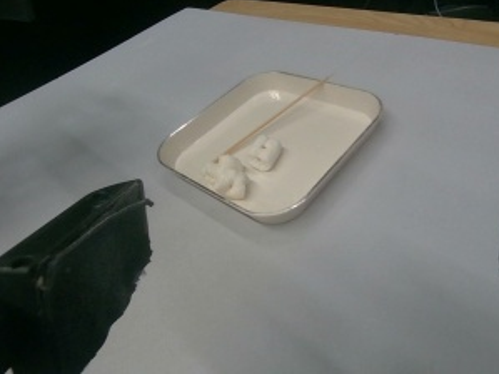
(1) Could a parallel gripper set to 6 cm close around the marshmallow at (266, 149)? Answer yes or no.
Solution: yes
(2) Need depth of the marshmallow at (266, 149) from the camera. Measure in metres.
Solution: approx. 0.287 m
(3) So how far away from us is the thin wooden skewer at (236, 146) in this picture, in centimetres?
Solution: approx. 31.5 cm
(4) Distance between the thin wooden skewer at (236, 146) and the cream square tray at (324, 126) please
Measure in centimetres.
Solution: approx. 7.8 cm
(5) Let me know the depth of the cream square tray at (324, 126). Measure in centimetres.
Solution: approx. 30.9 cm
